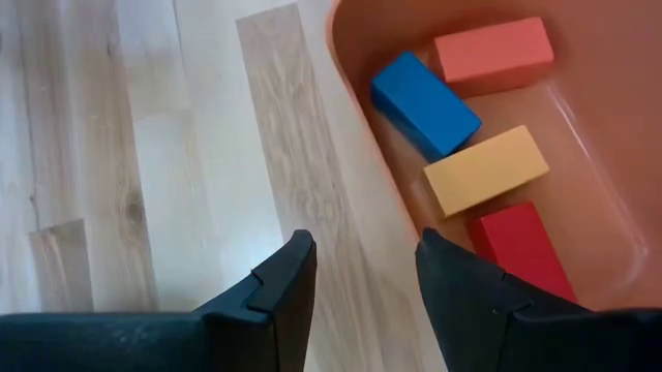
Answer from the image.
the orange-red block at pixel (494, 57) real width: 1.5 in
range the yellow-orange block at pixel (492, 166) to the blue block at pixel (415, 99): 2.2 in
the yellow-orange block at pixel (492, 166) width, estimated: 1.1 in
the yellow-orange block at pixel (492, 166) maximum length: 2.3 in
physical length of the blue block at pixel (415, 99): 2.4 in
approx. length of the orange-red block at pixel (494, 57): 2.4 in
